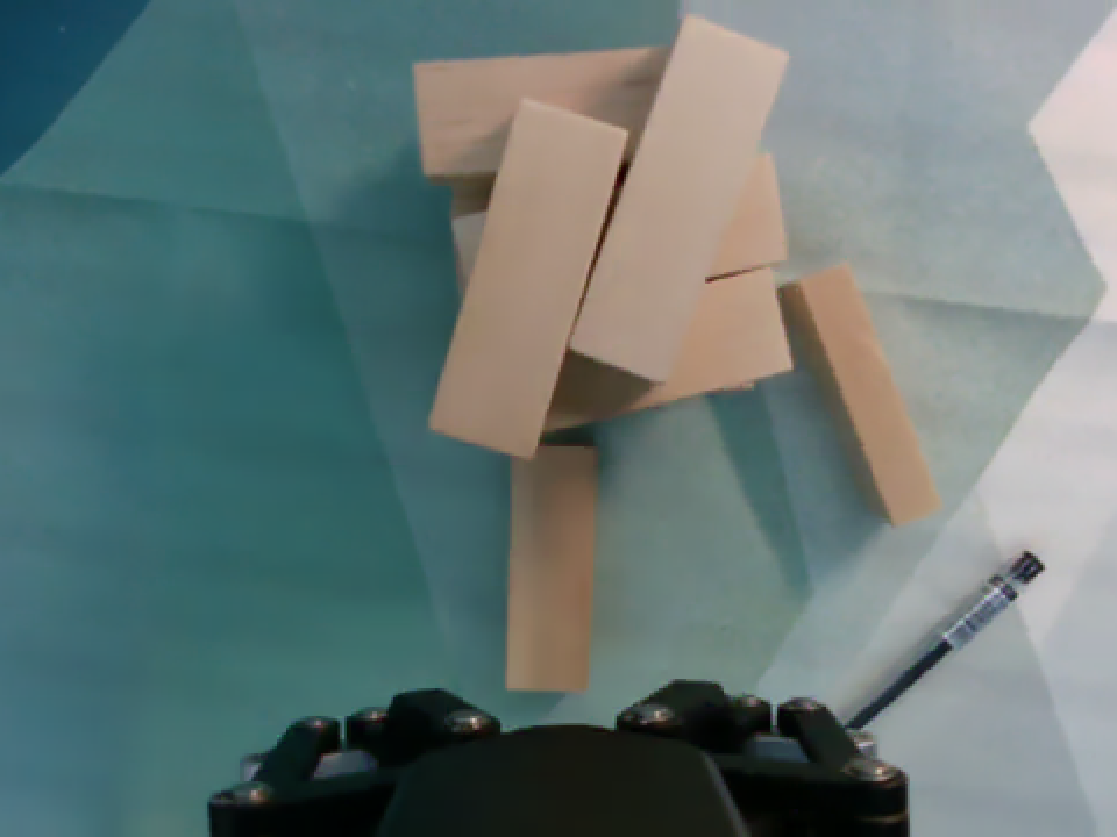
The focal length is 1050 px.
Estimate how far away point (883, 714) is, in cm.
35.8
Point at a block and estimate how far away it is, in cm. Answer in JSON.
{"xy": [827, 317], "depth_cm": 31.1}
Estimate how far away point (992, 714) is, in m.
0.358
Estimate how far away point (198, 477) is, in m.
0.341
